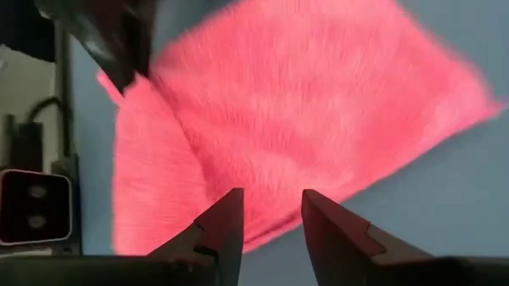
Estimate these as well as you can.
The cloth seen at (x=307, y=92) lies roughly 83 millimeters from the fingertips.
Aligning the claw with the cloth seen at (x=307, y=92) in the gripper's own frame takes 27 millimeters right and 33 millimeters up.
